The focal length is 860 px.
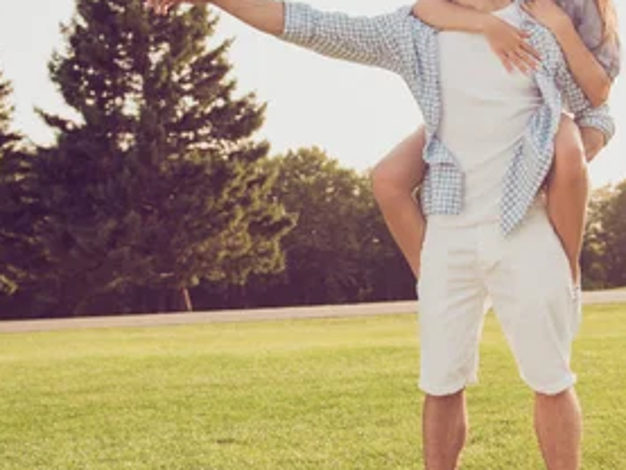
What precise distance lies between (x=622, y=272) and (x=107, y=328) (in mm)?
35639

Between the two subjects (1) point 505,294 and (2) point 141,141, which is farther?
(2) point 141,141

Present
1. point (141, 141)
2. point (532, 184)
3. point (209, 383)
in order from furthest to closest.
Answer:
point (141, 141) → point (209, 383) → point (532, 184)

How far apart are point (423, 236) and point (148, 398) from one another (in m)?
4.21

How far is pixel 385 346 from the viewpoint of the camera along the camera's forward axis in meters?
10.5

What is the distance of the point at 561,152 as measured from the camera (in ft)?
9.25

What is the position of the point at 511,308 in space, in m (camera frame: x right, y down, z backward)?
(0.68, 0.25, -2.89)

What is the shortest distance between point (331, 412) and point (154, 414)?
4.06ft

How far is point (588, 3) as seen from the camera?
3.00m

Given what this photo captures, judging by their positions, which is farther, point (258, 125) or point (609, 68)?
point (258, 125)

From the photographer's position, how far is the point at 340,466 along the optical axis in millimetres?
4294

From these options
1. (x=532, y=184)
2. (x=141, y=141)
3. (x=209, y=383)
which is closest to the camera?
(x=532, y=184)

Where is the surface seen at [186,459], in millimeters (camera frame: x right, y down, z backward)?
(-661, 1184, -4615)

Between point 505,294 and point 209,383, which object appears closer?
point 505,294

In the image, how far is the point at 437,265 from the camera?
2986 millimetres

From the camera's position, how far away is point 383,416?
5.62 meters

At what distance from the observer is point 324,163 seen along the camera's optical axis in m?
44.2

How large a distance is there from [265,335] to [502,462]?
10.2m

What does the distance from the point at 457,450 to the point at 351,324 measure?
14049mm

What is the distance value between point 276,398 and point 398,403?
3.19ft

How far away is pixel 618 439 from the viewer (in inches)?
184

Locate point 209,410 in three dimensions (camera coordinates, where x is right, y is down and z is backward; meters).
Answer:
(-0.73, 1.23, -6.16)

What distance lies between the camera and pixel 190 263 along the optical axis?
2914 cm
